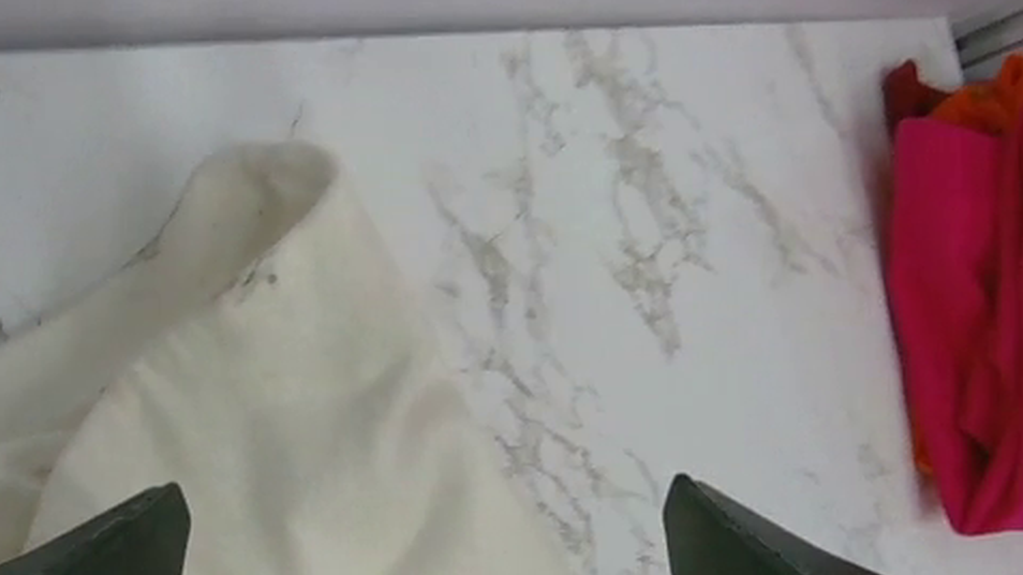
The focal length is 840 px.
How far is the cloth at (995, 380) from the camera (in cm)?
42.3
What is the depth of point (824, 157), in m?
0.435
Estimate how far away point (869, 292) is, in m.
0.443
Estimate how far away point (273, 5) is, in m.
0.244
